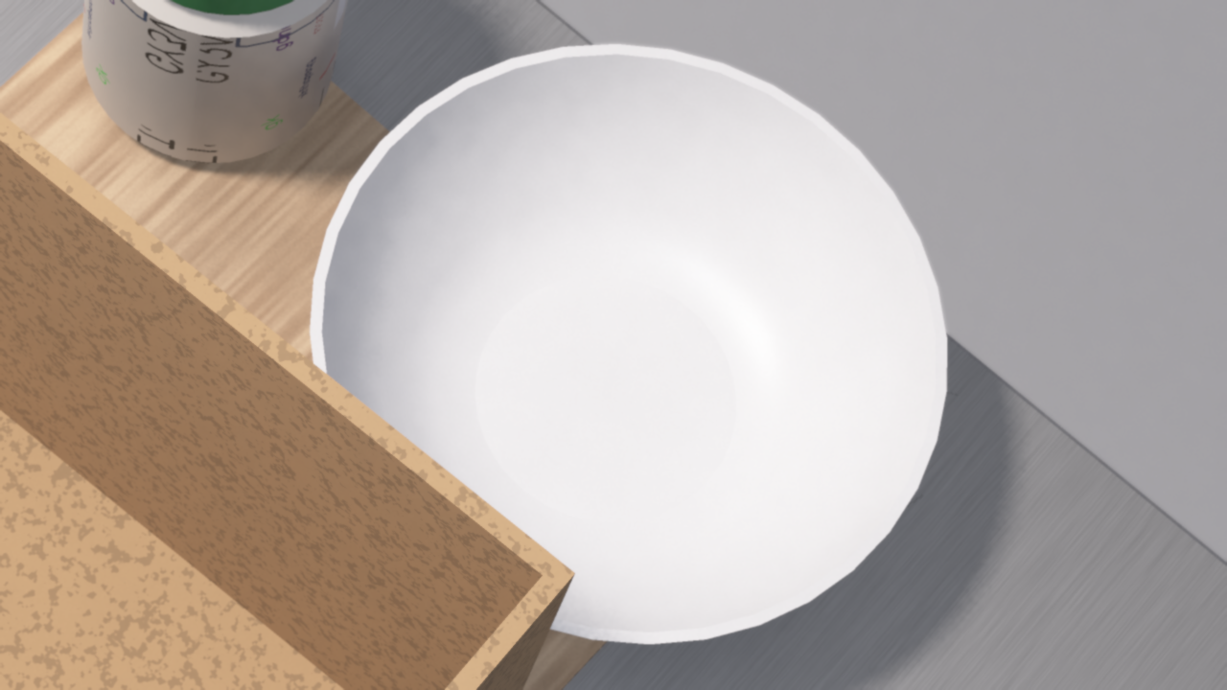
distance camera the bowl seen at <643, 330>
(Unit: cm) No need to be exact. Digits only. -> 107
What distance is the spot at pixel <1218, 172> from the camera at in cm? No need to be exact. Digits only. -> 217
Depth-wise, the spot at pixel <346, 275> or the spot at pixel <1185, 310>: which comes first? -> spot at pixel <346, 275>
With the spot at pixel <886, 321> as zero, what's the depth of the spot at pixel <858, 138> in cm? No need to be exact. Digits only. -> 110
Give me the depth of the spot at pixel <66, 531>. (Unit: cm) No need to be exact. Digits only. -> 103
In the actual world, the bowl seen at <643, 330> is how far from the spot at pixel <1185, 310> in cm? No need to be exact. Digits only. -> 111
